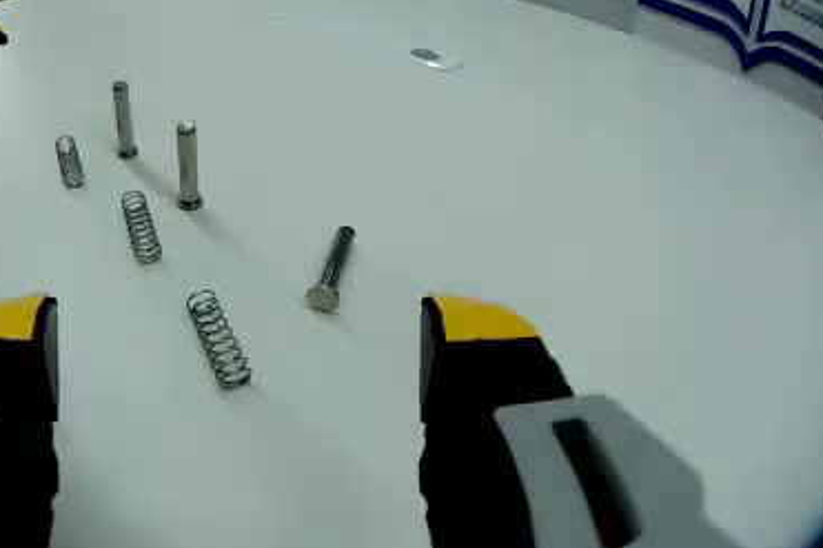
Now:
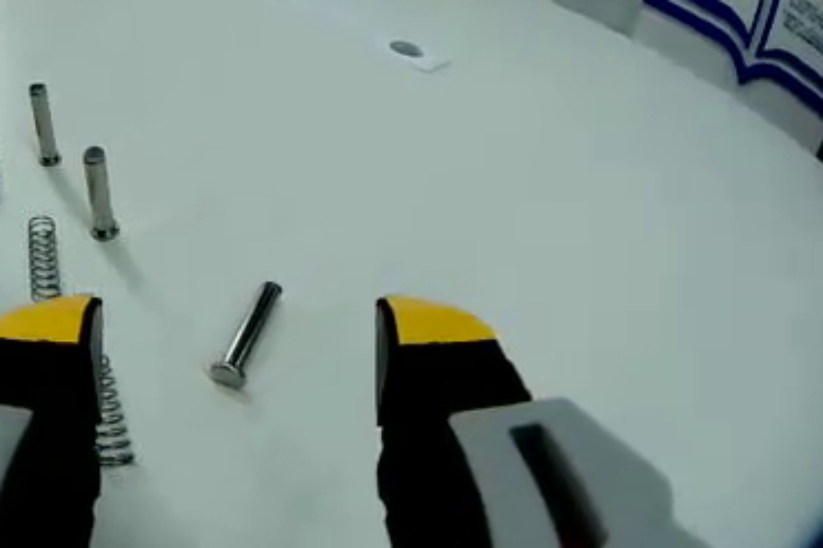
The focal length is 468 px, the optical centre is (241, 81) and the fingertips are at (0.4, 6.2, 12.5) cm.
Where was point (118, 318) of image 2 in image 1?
[214, 269]
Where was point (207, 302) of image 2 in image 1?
[291, 249]
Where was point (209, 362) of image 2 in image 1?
[304, 291]
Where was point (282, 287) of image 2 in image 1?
[354, 232]
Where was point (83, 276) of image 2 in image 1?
[175, 240]
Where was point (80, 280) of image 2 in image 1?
[173, 244]
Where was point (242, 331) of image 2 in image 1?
[328, 265]
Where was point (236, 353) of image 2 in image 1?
[327, 279]
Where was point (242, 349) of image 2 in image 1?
[332, 275]
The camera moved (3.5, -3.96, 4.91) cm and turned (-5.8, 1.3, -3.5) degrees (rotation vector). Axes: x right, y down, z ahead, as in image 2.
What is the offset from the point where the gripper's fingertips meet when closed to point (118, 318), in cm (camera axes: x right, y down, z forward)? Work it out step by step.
Same point in image 1: (214, 269)
Lens distortion: too large to triangulate
Estimated depth: about 20.2 cm
Right of the camera: about -6.0 cm
Down from the camera: about 11.6 cm
From the fingertips = (right, down, depth) - fingertips = (-6.0, 11.6, 20.2) - (0.4, 6.2, 12.5) = (-6.4, 5.4, 7.7) cm
Is that point where the fingertips would close? no
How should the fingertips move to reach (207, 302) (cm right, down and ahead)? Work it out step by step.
Same point in image 1: (291, 249)
Lens distortion: too large to triangulate
Estimated depth: about 21.6 cm
Right of the camera: about -1.7 cm
Down from the camera: about 11.1 cm
From the fingertips = (right, down, depth) - fingertips = (-1.7, 11.1, 21.6) - (0.4, 6.2, 12.5) = (-2.1, 4.9, 9.1) cm
Is that point where the fingertips would close? no
